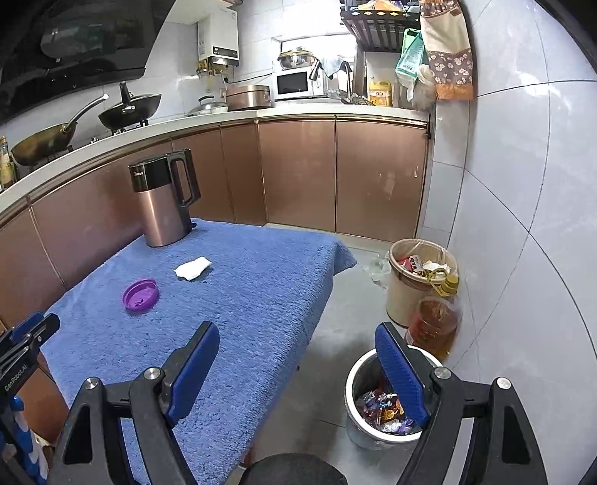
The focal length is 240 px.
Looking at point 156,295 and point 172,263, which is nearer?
point 156,295

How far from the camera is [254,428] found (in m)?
0.21

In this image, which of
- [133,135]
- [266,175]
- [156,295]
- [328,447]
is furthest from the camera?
[266,175]

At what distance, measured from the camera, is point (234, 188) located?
1.17 meters

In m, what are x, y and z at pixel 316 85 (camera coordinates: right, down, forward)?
(0.130, -1.112, 1.405)

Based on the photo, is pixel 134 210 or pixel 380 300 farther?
pixel 380 300

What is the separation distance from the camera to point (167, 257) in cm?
52.5

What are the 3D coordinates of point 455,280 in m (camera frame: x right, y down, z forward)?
(0.449, 0.099, 0.563)

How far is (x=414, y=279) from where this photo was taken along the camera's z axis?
708 mm

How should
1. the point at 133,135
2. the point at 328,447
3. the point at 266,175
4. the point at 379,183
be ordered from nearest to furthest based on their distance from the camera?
the point at 328,447, the point at 133,135, the point at 379,183, the point at 266,175

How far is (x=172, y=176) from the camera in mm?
546

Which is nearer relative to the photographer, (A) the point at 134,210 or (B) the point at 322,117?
(A) the point at 134,210

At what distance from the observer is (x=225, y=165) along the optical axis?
107.0 cm

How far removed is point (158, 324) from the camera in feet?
1.11

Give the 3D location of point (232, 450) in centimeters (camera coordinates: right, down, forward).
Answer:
(-7.1, 22.0, 17.4)

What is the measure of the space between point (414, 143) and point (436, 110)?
25.9 cm

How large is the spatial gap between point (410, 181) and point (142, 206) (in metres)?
1.12

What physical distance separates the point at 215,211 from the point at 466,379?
1159 millimetres

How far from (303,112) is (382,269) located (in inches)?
35.32

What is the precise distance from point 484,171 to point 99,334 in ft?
3.48

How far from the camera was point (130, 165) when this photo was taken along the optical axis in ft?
1.60

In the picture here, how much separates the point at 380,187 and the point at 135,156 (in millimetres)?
1085

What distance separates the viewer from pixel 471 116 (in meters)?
0.62
